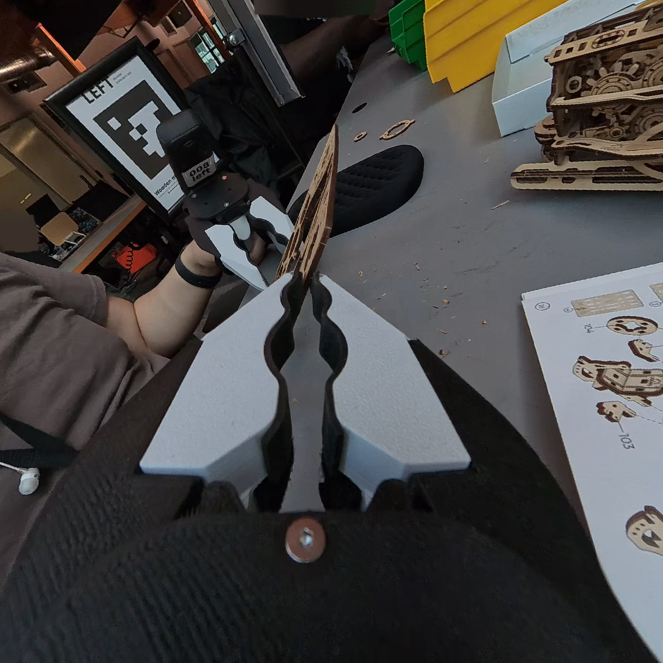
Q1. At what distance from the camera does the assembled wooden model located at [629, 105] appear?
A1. I'd estimate 18.2 centimetres.

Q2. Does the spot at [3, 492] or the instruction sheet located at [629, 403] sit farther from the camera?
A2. The spot at [3, 492] is further.

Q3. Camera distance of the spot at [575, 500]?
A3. Depth: 13.7 centimetres.

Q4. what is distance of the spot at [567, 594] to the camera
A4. Roughly 5.4 centimetres from the viewpoint.

